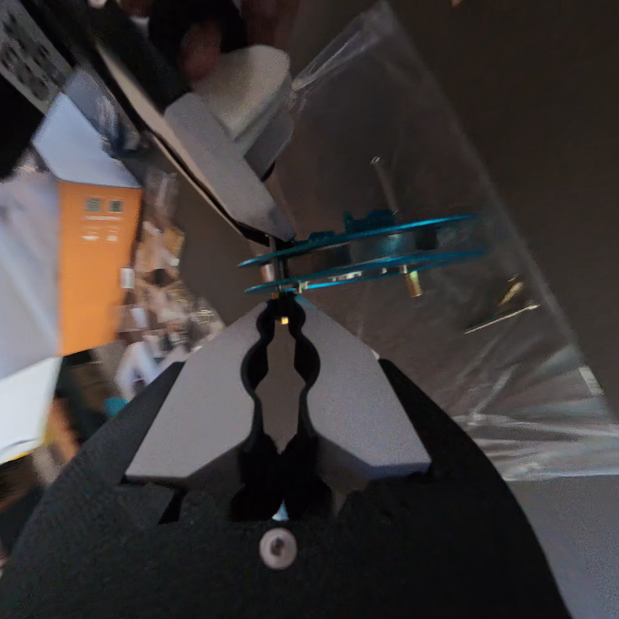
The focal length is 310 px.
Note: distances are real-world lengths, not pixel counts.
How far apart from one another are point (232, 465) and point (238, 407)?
1.5cm

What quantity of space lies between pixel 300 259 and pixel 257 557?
0.11 m

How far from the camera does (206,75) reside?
5.18 inches

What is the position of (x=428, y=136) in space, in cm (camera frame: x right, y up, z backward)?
(6.9, 10.0, -19.9)

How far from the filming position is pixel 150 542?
46 mm

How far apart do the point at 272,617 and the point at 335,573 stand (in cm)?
1.1

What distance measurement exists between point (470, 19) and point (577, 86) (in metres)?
0.06

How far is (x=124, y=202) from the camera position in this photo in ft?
1.18

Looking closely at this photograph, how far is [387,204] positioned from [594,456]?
187 millimetres

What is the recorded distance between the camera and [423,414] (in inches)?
3.10

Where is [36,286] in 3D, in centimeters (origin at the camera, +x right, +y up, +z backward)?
(-46.1, 3.7, -49.8)

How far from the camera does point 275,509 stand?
30.3 cm

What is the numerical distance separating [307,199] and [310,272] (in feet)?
0.45

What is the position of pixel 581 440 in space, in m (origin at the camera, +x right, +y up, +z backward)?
(0.149, -0.074, -0.182)

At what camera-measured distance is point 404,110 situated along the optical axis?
8.02 inches

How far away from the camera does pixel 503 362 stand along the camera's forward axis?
0.646 feet

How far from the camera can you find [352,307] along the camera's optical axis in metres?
0.25

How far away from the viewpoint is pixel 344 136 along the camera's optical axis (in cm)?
22.7
